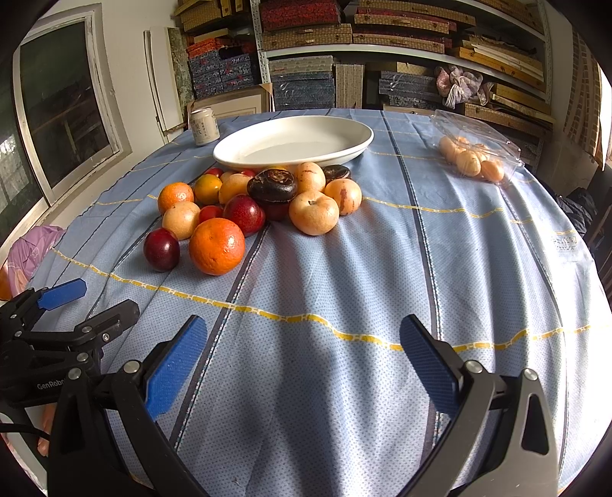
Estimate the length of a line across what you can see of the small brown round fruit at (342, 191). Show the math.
Real size ≈ 3.7 cm
Opposite edges: (334, 180), (356, 210)
Size in pixels = sqrt((356 - 334)^2 + (210 - 180)^2) = 37 px
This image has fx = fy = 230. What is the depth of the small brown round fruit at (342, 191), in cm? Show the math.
Depth = focal length * real size / size in pixels = 230 * 3.7 / 37 = 23.0 cm
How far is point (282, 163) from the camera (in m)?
0.253
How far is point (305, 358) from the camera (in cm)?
13.1
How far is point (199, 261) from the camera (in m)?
0.169
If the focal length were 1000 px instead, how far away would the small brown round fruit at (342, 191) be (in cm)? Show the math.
Depth = focal length * real size / size in pixels = 1000 * 3.7 / 37 = 100.0 cm
